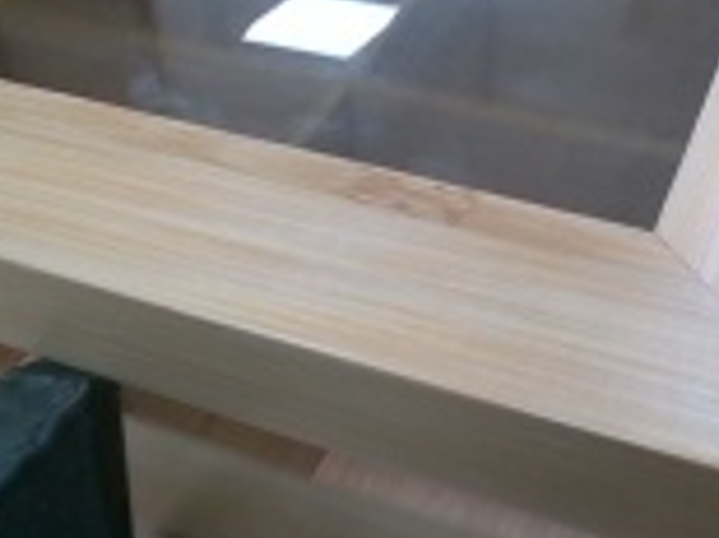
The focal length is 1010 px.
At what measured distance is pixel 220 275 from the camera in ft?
0.26

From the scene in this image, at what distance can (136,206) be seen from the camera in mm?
86

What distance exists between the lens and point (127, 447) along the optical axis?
93mm

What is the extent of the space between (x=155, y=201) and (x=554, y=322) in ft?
0.11

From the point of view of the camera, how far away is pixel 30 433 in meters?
0.07

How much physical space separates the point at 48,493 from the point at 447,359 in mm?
31

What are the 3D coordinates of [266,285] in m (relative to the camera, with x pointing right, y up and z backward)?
(-0.007, -0.001, -0.078)

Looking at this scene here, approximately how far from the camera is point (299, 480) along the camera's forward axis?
88mm

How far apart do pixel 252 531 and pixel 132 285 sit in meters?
0.03

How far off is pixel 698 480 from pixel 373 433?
0.02 m

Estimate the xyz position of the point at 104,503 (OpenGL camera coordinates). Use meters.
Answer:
(-0.021, -0.019, -0.083)

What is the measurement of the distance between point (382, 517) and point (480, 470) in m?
0.02

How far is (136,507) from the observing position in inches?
3.80

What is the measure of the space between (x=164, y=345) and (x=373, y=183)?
0.02 m

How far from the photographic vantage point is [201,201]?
0.282 feet

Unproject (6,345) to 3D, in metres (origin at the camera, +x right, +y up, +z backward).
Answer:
(-0.030, -0.007, -0.088)

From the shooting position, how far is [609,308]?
7.5 cm

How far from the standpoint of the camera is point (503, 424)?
69mm
